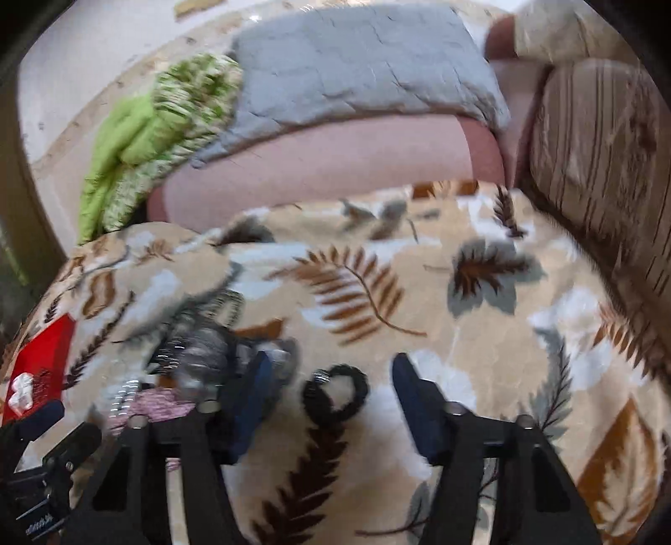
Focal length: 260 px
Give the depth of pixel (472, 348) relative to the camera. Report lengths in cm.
About 19.6 cm.
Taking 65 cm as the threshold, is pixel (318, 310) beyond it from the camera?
no
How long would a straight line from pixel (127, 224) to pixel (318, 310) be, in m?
Around 0.612 m.
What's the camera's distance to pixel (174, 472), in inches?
That's 5.7 in.
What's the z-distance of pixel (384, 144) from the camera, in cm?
Depth: 39.8 cm.
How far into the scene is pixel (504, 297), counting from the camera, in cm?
About 22.5 cm.
